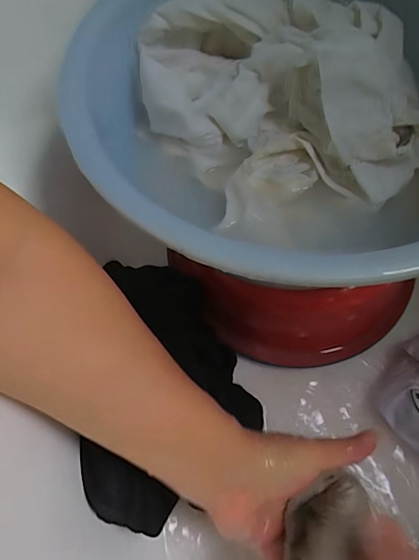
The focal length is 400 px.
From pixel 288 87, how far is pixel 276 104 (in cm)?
1.6

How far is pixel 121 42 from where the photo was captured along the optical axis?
331 millimetres

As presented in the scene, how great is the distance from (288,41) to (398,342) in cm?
32.4

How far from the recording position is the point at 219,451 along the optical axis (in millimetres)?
263

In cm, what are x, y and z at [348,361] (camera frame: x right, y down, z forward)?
(14.7, 8.6, 42.2)

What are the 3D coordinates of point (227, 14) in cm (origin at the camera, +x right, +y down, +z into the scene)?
(1.5, -22.5, 32.4)

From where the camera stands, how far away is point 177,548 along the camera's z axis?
361 mm

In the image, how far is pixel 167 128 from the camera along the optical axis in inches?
13.25

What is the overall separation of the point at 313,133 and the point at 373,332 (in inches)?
8.59

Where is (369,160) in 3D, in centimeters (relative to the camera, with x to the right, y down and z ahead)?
(12.6, -9.4, 30.6)

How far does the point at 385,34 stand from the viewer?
1.030 feet

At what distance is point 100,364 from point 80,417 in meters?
0.038

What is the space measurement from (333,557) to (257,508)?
5.4 centimetres

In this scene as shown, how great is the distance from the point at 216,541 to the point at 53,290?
0.960ft

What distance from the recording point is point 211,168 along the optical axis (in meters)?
0.334

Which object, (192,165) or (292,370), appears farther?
(292,370)

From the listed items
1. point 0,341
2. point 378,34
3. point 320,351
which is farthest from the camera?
point 320,351

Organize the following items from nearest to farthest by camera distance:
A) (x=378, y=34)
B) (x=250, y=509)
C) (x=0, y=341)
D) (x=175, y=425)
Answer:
(x=0, y=341), (x=175, y=425), (x=250, y=509), (x=378, y=34)

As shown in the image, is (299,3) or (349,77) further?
(299,3)

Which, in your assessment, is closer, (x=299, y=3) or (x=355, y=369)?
(x=299, y=3)

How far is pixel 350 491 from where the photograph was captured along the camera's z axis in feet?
0.977

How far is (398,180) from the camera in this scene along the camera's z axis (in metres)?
0.306

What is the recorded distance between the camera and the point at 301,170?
0.327 metres
